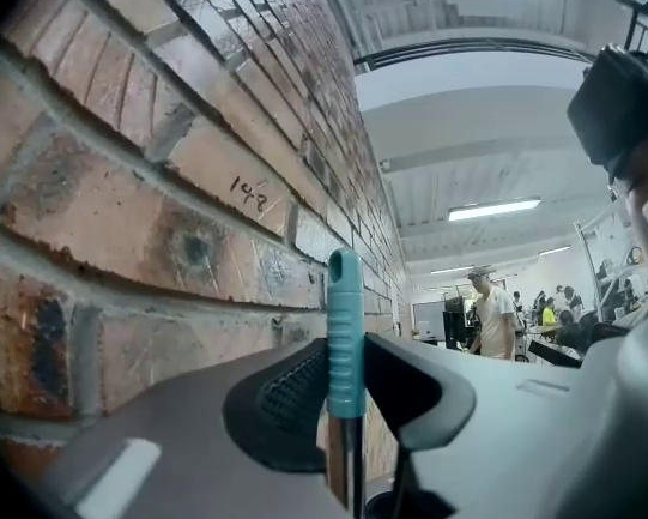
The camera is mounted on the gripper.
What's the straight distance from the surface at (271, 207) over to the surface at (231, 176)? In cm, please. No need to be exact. 4
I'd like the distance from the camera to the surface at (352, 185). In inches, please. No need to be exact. 16
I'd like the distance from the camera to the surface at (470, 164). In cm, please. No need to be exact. 138
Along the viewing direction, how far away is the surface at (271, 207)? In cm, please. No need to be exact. 15
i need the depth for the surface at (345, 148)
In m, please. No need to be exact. 0.40
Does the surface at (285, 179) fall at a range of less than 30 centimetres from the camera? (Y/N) Y.
